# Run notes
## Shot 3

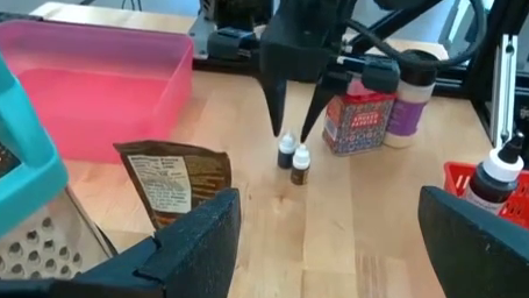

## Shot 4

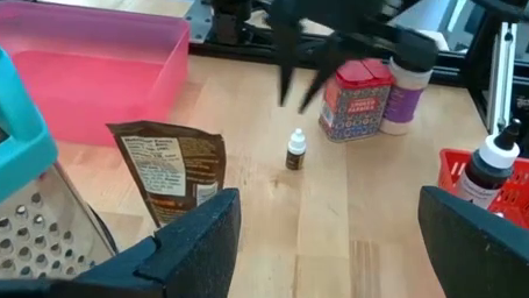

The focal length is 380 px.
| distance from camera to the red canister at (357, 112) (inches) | 16.1 |
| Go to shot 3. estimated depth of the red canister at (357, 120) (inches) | 16.0 |
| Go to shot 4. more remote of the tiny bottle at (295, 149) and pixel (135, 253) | tiny bottle at (295, 149) |
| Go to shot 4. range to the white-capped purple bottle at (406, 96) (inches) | 16.0 |
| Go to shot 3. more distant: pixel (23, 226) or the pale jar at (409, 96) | pale jar at (409, 96) |
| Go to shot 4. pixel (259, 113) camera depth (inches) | 18.3 |
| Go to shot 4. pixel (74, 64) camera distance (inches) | 20.6 |
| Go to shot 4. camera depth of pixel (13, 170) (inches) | 5.6 |
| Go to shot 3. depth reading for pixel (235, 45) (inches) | 13.7 |
